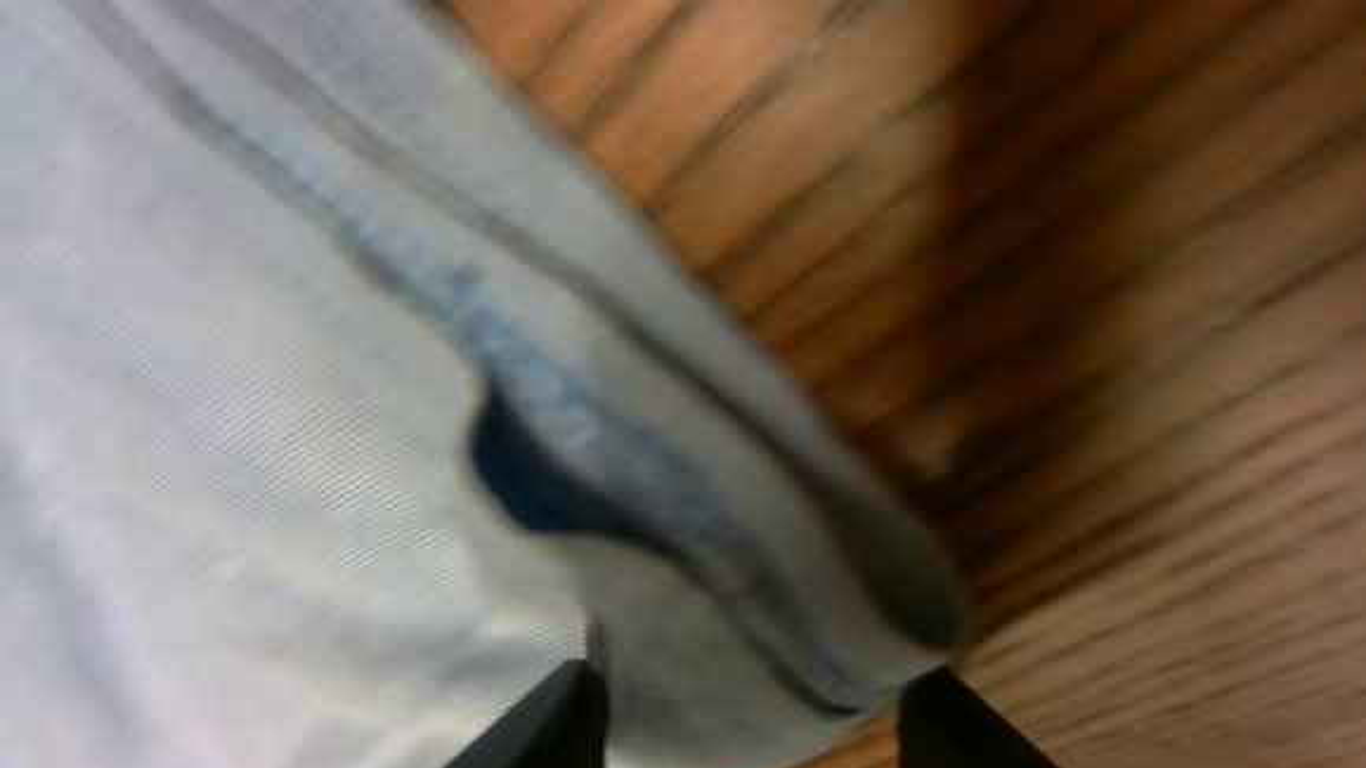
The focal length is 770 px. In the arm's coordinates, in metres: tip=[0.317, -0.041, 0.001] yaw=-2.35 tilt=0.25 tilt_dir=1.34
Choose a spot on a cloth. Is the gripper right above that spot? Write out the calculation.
Cloth: at (412, 452)
Spot straight below the gripper: (759, 662)
Error right in the image ~ -0.047 m
Error up in the image ~ 0.024 m
Image right, in the arm's axes = (cos(yaw), sin(yaw)) = (cos(-2.35), sin(-2.35)) = (-0.703, -0.711)
Image up, in the arm's axes = (-sin(yaw), cos(yaw)) = (0.711, -0.703)
Move = error right * image right + error up * image up = -0.047 * (-0.703, -0.711) + 0.024 * (0.711, -0.703) = (0.050, 0.017) m
Target = tip + move = (0.317, -0.041) + (0.050, 0.017) = (0.367, -0.024) m
Length of the move = sqrt(0.050**2 + 0.017**2) = 0.053 m
Lined up (within 0.02 m)? 0.053 >= 0.02, so no
